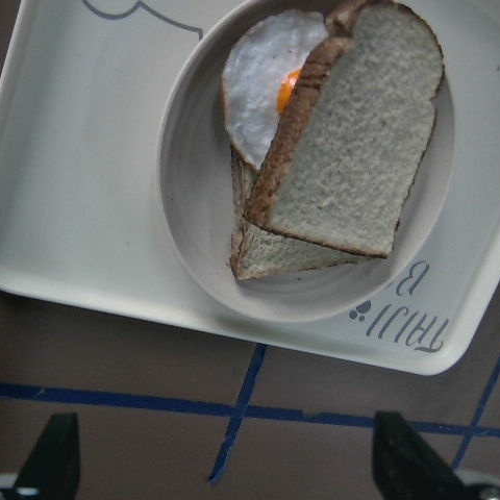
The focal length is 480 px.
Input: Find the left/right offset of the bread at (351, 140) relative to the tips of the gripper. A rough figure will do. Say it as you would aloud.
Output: right by eight centimetres
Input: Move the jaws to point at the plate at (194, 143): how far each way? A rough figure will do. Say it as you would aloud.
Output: left by one centimetre, then up by eleven centimetres
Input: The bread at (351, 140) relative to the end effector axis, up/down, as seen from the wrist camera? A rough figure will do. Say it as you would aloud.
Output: up by eleven centimetres
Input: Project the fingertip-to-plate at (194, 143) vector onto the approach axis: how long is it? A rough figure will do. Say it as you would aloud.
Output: thirteen centimetres
